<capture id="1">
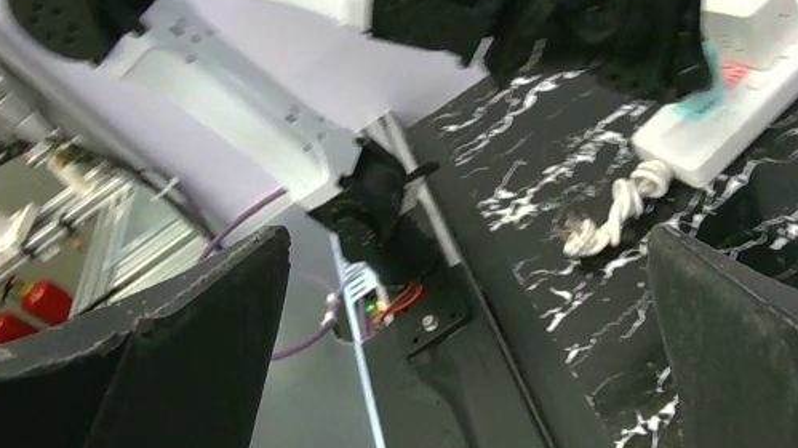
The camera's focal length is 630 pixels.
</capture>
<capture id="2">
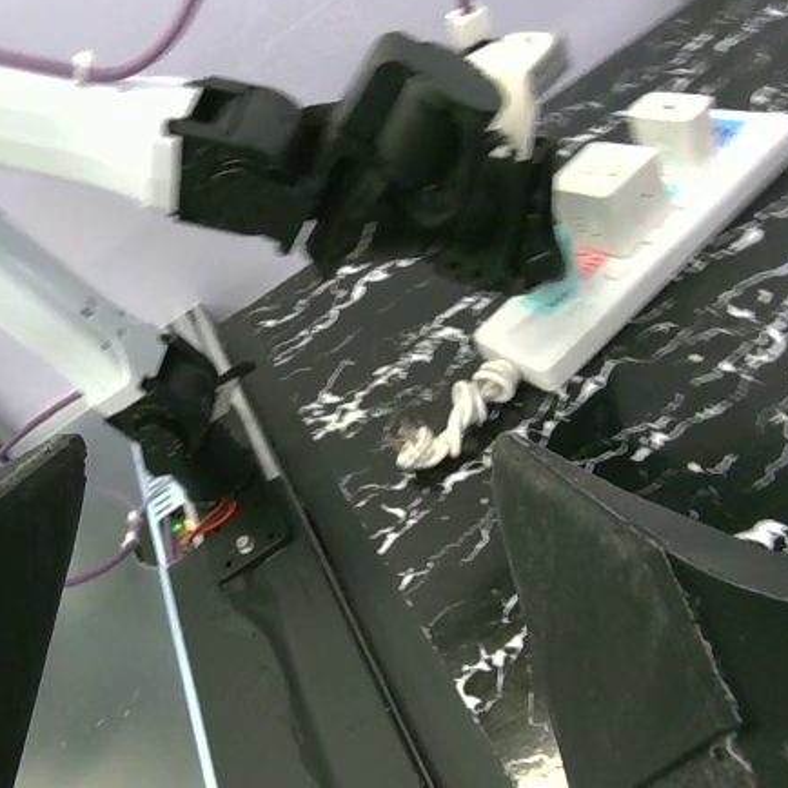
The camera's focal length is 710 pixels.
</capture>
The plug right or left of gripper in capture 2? right
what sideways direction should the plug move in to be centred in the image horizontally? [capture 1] left
